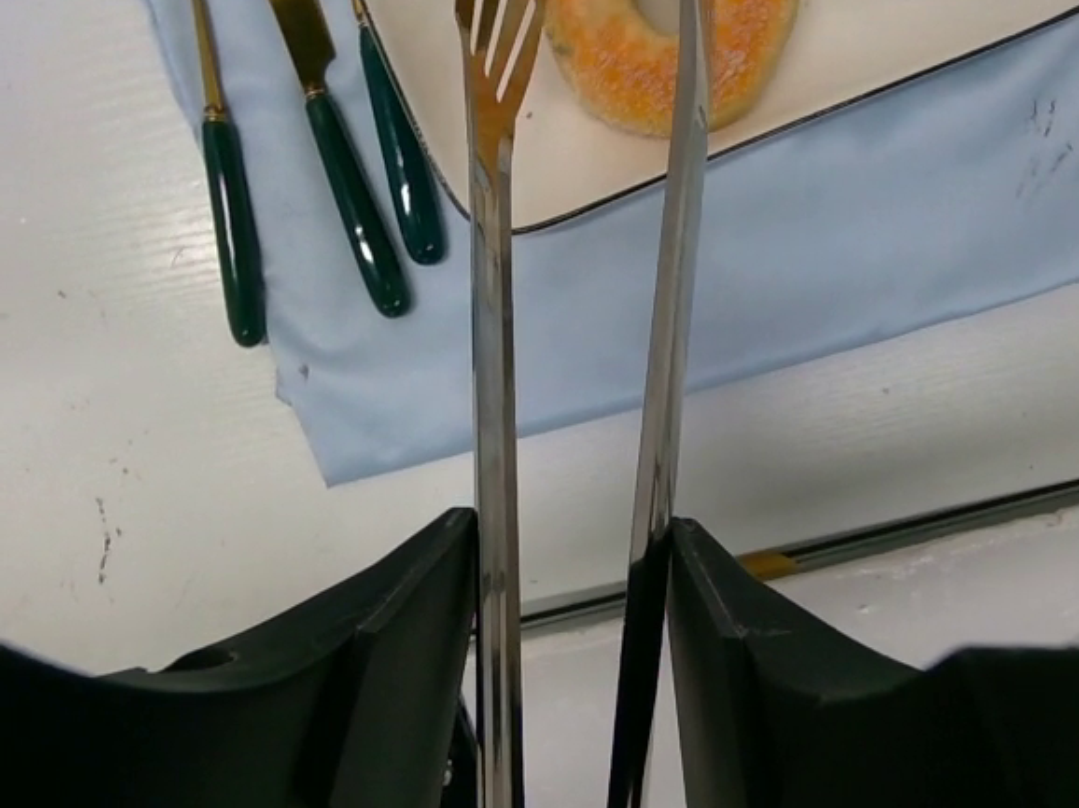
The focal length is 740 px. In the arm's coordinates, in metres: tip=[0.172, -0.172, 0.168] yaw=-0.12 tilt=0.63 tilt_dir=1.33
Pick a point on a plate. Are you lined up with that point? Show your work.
Plate: at (861, 41)
Spot straight below the gripper: (550, 390)
Gap right in the image ≈ 0.109 m
Gap up in the image ≈ 0.128 m
Image right, in the arm's axes = (cos(yaw), sin(yaw)) = (cos(-0.12), sin(-0.12)) = (0.993, -0.120)
Image up, in the arm's axes = (-sin(yaw), cos(yaw)) = (0.120, 0.993)
Move = gap right * image right + gap up * image up = 0.109 * (0.993, -0.120) + 0.128 * (0.120, 0.993) = (0.124, 0.114) m
New position = tip + move = (0.172, -0.172) + (0.124, 0.114) = (0.296, -0.058) m
Length of the move = sqrt(0.124^2 + 0.114^2) = 0.168 m
Lined up (within 0.02 m)? 0.168 >= 0.02, so no
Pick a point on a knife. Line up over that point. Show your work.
Knife: at (413, 191)
Spot straight below the gripper: (550, 390)
Gap right in the image ≈ -0.050 m
Gap up in the image ≈ 0.077 m
Image right, in the arm's axes = (cos(yaw), sin(yaw)) = (cos(-0.12), sin(-0.12)) = (0.993, -0.120)
Image up, in the arm's axes = (-sin(yaw), cos(yaw)) = (0.120, 0.993)
Move = gap right * image right + gap up * image up = -0.050 * (0.993, -0.120) + 0.077 * (0.120, 0.993) = (-0.040, 0.082) m
New position = tip + move = (0.172, -0.172) + (-0.040, 0.082) = (0.132, -0.090) m
Length of the move = sqrt((-0.040)^2 + 0.082^2) = 0.091 m
Lined up already (within 0.02 m)? 0.091 >= 0.02, so no
